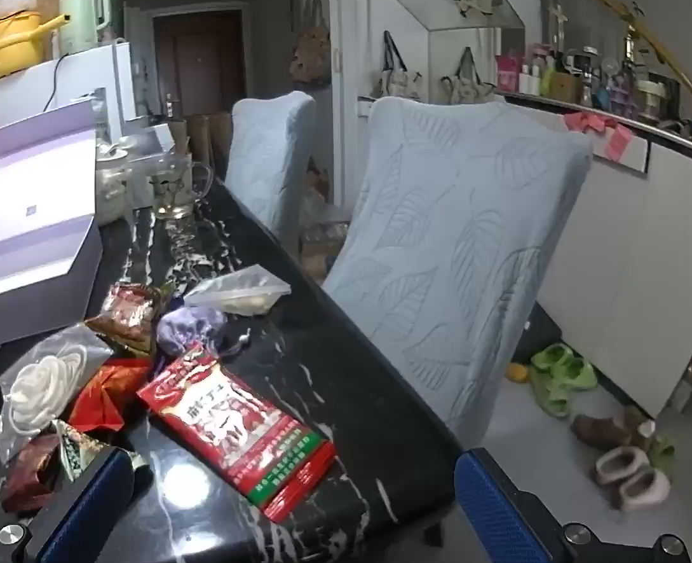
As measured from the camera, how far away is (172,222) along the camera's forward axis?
0.616m

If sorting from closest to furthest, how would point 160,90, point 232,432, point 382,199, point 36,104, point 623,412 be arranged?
point 232,432 < point 382,199 < point 36,104 < point 623,412 < point 160,90

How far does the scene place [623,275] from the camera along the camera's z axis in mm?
1202

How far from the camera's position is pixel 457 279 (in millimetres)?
539

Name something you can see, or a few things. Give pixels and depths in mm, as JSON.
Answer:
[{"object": "large red snack packet", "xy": [238, 433], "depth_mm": 212}]

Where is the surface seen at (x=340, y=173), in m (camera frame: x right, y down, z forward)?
(-0.022, -0.624, 2.205)

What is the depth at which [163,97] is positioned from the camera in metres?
3.364

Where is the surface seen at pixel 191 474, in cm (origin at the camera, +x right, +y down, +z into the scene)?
(-9.0, 11.4, 19.9)

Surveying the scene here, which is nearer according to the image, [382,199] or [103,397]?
[103,397]

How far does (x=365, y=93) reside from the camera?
80.84 inches

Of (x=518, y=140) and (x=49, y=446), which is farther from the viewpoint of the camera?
(x=518, y=140)

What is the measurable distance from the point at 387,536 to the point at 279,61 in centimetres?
370.2

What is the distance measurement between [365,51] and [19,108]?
5.699 ft

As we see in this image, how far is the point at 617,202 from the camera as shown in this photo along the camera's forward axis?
116.9 cm

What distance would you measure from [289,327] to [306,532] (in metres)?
0.194

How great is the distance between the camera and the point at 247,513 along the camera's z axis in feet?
0.588

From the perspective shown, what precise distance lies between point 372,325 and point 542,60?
5.133 ft

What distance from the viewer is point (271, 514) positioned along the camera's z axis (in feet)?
0.586
